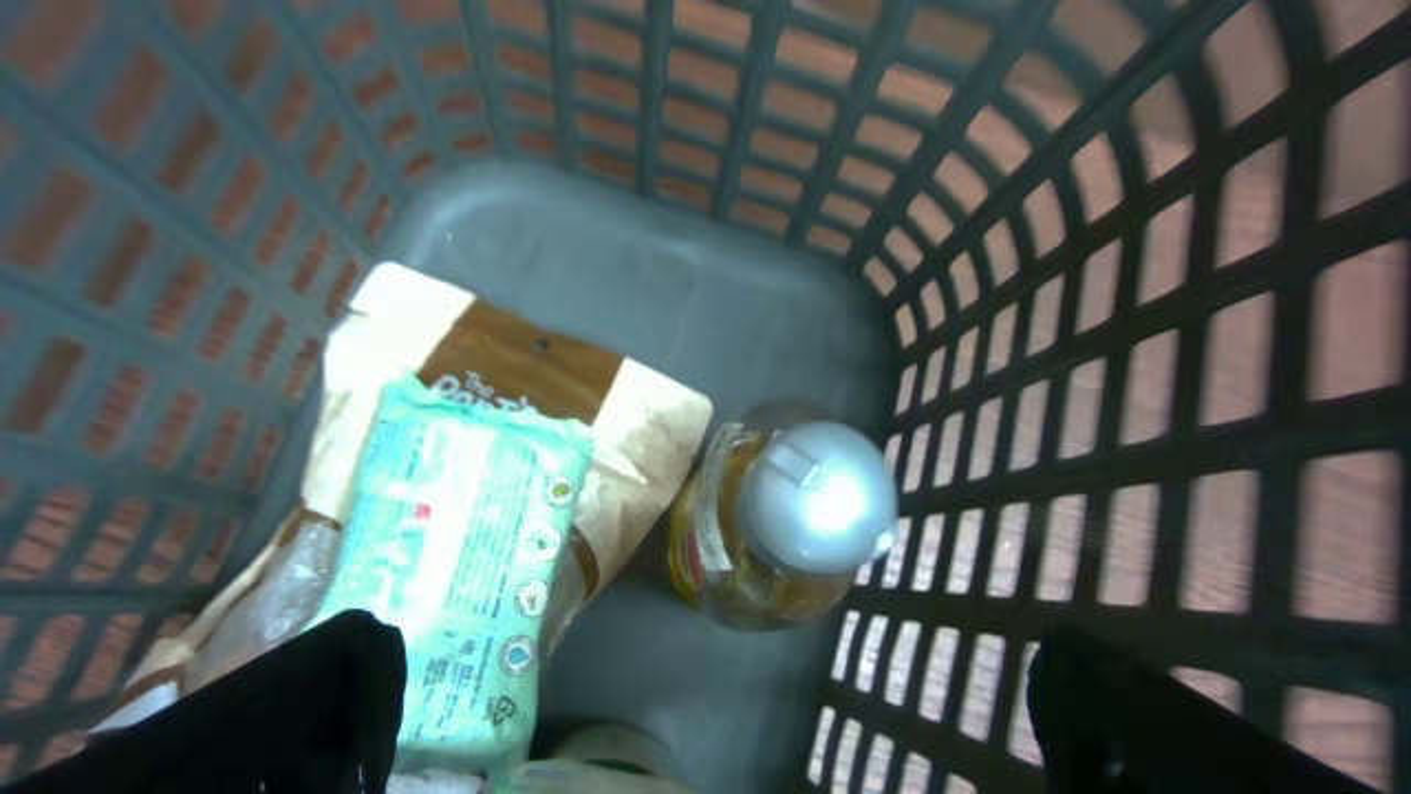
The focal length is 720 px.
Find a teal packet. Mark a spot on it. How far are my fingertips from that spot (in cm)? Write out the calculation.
Where the fingertips would meet: at (701, 652), depth ≈ 9.5 cm
Teal packet: at (472, 470), depth ≈ 24.9 cm
Ahead = object depth - fingertip depth = 24.9 - 9.5 = 15.4 cm
Right of the fingertips ≈ -8.1 cm
Down from the fingertips ≈ -0.9 cm
Total distance = sqrt(ahead^2 + right^2 + down^2) = sqrt(15.4^2 + (-8.1)^2 + (-0.9)^2) = 17.4 cm
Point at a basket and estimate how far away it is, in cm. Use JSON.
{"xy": [1006, 221], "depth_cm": 23.8}
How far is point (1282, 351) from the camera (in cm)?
12.9
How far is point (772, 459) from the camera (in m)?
0.146
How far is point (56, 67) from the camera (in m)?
0.158
